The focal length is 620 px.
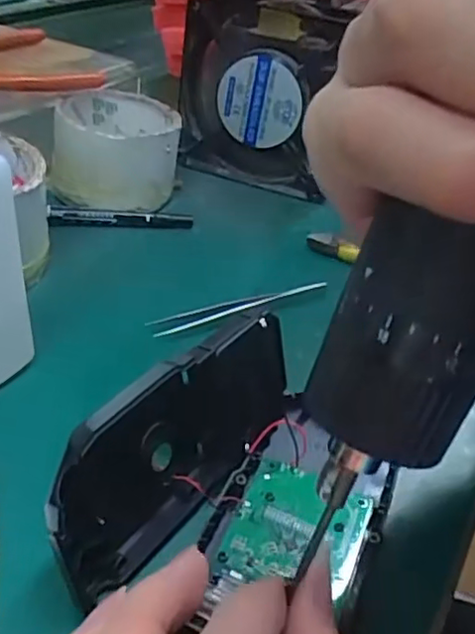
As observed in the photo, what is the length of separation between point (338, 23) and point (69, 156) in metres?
0.182

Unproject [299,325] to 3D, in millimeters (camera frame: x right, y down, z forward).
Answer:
(33, 5, 341)

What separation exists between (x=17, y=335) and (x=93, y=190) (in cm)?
14.5

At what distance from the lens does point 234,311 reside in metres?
0.322

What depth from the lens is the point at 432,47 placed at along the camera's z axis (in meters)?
0.106

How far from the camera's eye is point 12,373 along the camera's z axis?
0.871 ft

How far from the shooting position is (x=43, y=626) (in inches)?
7.45

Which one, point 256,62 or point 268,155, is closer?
point 256,62

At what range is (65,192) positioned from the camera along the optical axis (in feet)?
1.267

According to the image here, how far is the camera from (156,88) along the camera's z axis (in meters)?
0.683

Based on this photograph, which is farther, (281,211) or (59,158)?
(281,211)

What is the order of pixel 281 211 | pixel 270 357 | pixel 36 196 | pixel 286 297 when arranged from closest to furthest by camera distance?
1. pixel 270 357
2. pixel 36 196
3. pixel 286 297
4. pixel 281 211

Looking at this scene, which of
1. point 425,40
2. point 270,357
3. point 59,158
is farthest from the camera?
point 59,158

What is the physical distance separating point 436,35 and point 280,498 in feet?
0.561

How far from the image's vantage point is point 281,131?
42.9 cm

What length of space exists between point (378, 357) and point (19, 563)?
0.477 ft

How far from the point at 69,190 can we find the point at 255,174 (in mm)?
143

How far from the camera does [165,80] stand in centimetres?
67.7

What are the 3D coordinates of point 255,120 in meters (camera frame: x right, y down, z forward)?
(0.012, -0.136, 0.429)

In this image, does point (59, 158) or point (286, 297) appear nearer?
point (286, 297)

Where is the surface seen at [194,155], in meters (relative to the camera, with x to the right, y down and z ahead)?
(-0.033, -0.121, 0.460)

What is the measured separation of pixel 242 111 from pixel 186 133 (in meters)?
0.048

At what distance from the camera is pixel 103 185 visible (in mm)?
378
